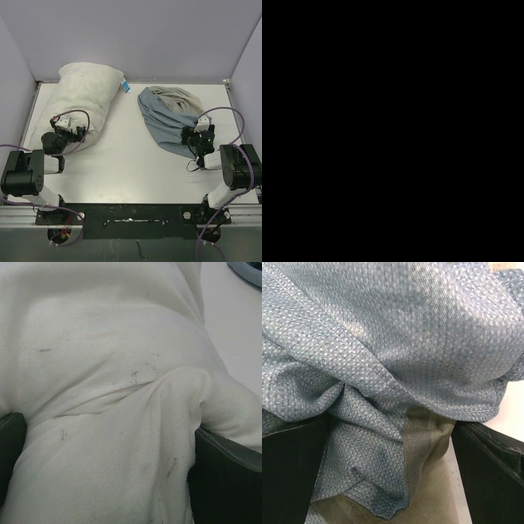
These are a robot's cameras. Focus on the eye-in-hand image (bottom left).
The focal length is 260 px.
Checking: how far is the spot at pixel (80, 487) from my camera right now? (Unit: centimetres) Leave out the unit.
9.4

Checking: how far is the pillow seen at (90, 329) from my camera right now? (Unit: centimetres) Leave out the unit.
12.1

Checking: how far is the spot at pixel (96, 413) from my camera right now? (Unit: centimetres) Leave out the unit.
11.4

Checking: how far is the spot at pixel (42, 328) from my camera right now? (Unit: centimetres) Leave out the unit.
11.7

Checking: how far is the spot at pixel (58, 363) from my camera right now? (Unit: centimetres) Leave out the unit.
11.5

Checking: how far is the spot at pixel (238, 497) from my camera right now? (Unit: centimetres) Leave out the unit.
8.1

